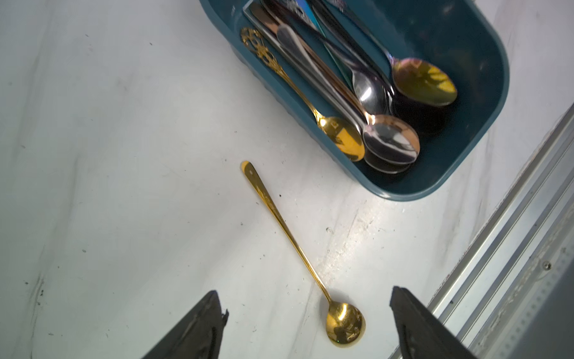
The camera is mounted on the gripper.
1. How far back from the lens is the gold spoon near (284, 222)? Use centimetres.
21.2 centimetres
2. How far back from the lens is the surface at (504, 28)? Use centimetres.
22.7 centimetres
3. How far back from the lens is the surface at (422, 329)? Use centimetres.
6.9 centimetres
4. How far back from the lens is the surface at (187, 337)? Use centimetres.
7.0 centimetres
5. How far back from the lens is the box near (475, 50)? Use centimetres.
16.4 centimetres
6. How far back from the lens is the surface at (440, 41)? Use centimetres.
18.3 centimetres
